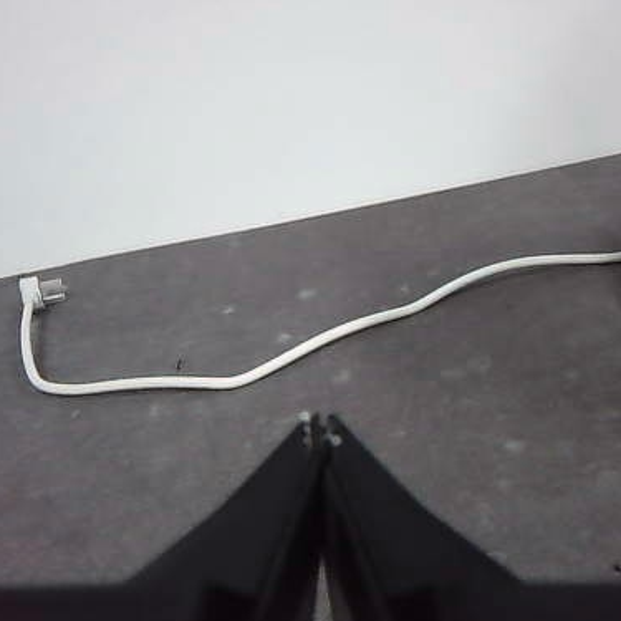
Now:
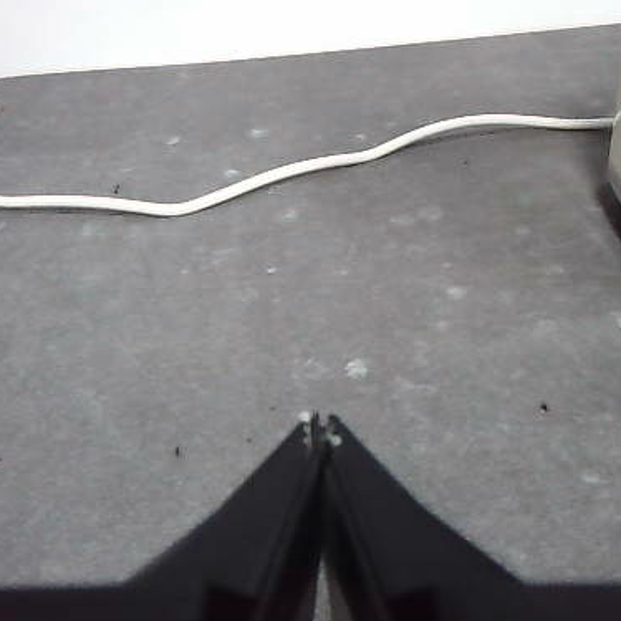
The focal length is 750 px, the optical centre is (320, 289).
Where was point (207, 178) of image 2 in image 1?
[262, 345]
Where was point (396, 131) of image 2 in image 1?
[438, 281]
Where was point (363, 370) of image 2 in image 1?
hidden
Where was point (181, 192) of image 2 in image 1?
[239, 363]
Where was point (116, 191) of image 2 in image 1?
[179, 367]
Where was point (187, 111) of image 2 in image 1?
[239, 279]
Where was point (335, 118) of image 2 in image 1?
[378, 272]
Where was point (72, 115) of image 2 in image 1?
[133, 293]
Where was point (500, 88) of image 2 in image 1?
[534, 227]
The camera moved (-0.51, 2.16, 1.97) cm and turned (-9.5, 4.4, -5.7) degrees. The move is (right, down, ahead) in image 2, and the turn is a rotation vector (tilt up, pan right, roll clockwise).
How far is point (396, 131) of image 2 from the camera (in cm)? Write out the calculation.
In image 1: (438, 281)
Lens distortion: small
With the camera's turn undone = (438, 281) rotated by (9.5, -4.4, 5.7) degrees = (387, 165)
Disparity in y = 165 - 131 = 34 px
Pixels from centre = 165 - 289 = -124 px
Depth = (focal length × move down - pixels from centre × move ahead) / disparity = (750 × 2.16 - (-124) × 1.97) / 34 = (1620 - (-244.28)) / 34 = 1864.28 / 34 = 54.8 cm
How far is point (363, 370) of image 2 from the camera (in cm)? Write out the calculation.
In image 1: hidden, so can't triangulate
Depth by eye ≈ 32.5 cm
